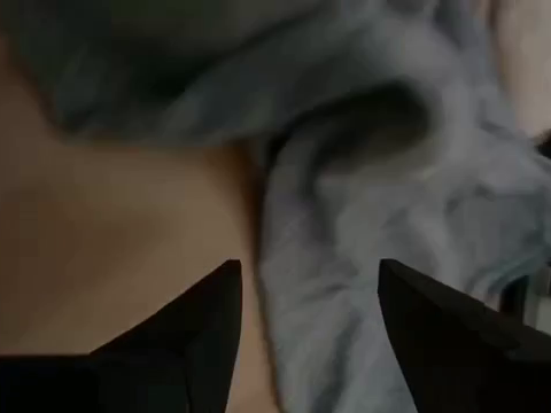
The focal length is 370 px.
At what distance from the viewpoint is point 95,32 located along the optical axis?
10.3 centimetres

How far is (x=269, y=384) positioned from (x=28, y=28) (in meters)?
0.16

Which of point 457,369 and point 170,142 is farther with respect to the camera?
point 170,142

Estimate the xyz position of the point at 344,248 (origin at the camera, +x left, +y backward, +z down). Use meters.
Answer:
(-0.035, -0.189, 0.021)

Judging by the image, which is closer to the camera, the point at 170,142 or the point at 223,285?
the point at 223,285

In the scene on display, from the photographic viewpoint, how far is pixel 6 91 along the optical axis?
88 millimetres

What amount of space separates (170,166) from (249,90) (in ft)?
0.13

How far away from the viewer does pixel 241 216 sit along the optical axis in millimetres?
149

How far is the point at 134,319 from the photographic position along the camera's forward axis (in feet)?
0.39

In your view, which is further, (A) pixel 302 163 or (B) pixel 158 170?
(A) pixel 302 163

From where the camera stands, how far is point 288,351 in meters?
0.18

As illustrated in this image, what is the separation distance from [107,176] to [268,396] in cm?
12.8

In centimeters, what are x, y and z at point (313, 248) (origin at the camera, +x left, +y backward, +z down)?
(-1.8, -17.8, 2.0)

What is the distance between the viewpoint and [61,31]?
0.317 feet

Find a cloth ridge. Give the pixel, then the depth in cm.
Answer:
(311, 275), 18.2 cm

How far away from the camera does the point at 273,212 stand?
0.16 metres

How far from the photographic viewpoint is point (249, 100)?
5.31 inches

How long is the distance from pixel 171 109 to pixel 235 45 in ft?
0.11
